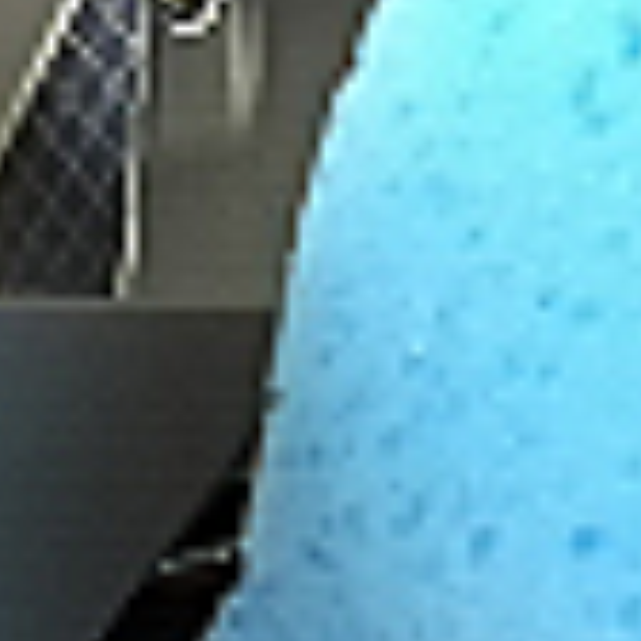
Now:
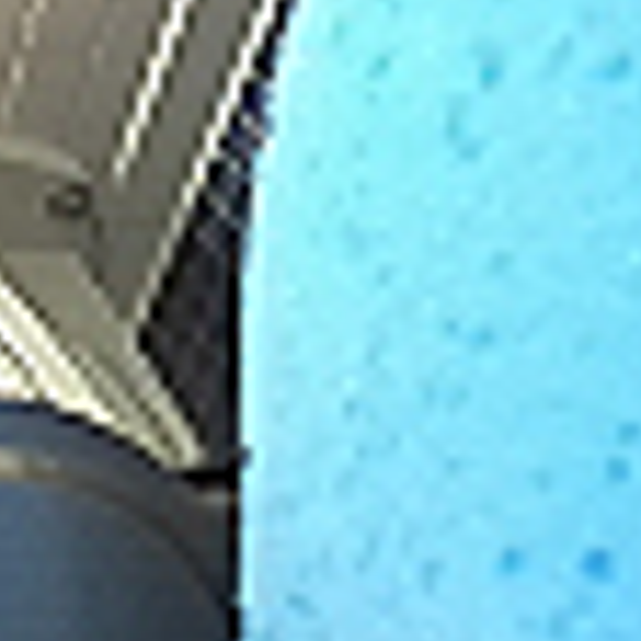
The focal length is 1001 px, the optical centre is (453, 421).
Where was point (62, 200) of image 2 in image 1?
out of view
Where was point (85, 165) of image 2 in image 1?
out of view
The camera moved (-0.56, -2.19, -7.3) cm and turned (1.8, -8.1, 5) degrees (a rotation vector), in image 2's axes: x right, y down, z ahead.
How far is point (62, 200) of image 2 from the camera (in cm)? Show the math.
In image 1: out of view, so can't triangulate
Depth: about 108.0 cm
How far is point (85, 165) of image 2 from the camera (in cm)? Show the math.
In image 1: out of view, so can't triangulate
Depth: about 108.0 cm
